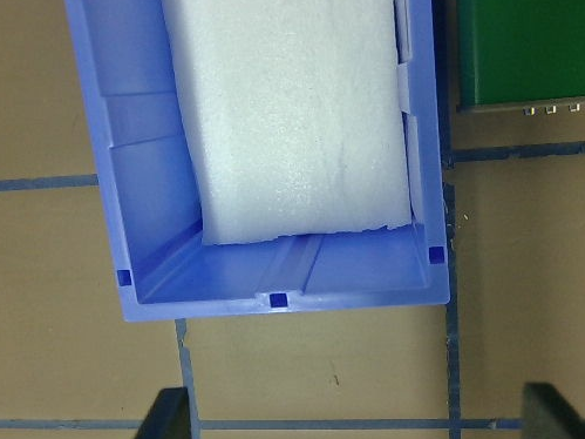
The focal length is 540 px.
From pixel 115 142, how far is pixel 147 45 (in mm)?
89

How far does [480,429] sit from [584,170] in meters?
0.238

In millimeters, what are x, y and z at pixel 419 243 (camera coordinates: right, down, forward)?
(82, 15, 348)

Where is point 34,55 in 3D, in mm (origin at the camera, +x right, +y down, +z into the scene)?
(-212, -135, 449)

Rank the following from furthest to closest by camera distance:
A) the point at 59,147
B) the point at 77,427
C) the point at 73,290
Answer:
1. the point at 77,427
2. the point at 73,290
3. the point at 59,147

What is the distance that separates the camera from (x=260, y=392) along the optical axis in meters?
0.497

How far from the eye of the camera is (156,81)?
38.6 cm

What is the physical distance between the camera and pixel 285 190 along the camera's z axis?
41.8 cm

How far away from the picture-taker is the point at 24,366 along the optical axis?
0.526 meters

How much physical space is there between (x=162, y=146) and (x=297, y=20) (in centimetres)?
13.2

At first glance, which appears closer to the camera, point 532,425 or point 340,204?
point 532,425

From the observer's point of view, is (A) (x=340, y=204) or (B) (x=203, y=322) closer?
(A) (x=340, y=204)

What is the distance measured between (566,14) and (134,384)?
46.1 cm

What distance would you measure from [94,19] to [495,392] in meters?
0.420

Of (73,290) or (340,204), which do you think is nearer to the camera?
(340,204)

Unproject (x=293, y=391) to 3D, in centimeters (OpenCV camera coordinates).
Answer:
(0.1, 15.4, 49.2)

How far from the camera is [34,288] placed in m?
0.503

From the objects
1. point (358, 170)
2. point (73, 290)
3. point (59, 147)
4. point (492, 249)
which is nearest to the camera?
point (358, 170)

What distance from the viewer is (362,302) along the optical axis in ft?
1.043

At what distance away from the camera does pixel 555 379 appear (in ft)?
1.492

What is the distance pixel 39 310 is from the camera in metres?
0.508

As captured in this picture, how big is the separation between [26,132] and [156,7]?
0.548ft

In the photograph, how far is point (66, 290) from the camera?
499 millimetres
